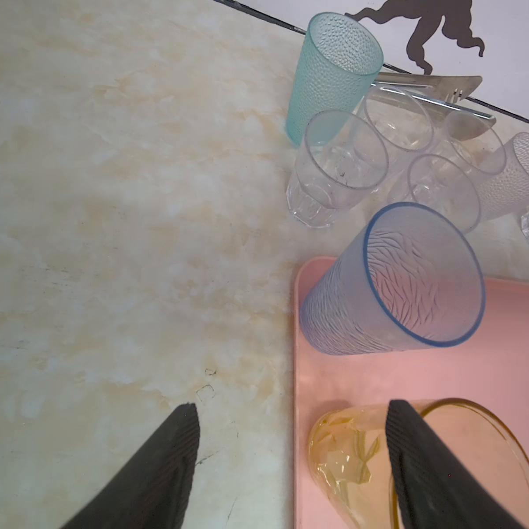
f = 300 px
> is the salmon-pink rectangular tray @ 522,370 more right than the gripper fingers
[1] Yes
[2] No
1
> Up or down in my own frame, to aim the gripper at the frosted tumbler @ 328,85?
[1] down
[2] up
2
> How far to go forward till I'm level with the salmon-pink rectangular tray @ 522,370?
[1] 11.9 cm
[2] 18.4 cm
2
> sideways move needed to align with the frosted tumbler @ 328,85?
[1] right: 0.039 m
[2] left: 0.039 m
1
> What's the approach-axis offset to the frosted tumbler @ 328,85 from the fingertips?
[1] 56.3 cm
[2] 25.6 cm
2
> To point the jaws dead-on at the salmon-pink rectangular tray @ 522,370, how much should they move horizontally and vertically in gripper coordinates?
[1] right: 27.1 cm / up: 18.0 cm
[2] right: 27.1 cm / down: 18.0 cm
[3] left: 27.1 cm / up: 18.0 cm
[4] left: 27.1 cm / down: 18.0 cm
2
